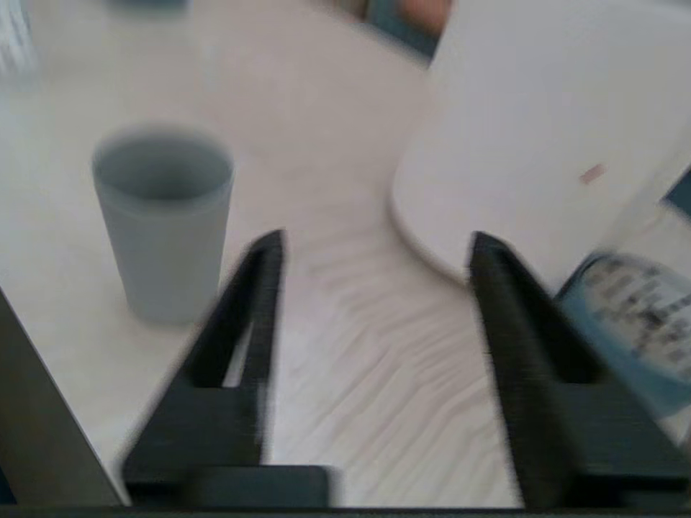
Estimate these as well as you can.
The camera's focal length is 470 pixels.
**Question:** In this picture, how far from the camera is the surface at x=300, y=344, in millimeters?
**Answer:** Around 329 millimeters.

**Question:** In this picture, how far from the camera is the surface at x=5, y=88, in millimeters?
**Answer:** Around 483 millimeters.

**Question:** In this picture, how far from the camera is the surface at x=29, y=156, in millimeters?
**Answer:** Around 412 millimeters.

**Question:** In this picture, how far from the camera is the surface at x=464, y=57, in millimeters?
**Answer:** Around 326 millimeters.

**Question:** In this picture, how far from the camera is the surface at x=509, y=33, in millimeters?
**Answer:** Around 293 millimeters.

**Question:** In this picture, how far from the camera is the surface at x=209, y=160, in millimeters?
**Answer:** Around 291 millimeters.

